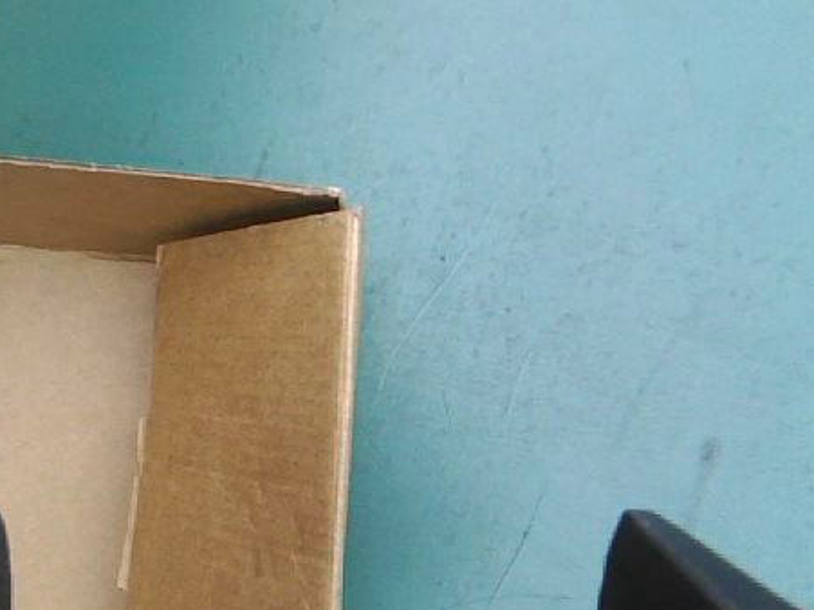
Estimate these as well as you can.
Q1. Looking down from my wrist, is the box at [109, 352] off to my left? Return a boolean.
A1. True

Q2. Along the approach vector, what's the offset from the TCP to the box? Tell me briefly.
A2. About 21.7 centimeters.

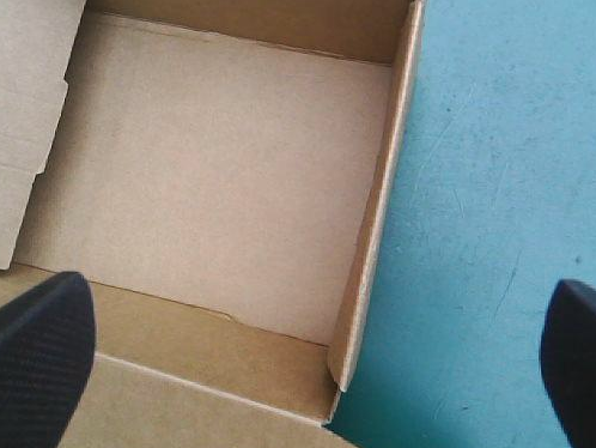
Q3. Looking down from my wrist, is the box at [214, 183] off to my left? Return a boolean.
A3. True

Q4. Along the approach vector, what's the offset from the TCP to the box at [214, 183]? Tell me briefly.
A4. About 24.8 centimeters.

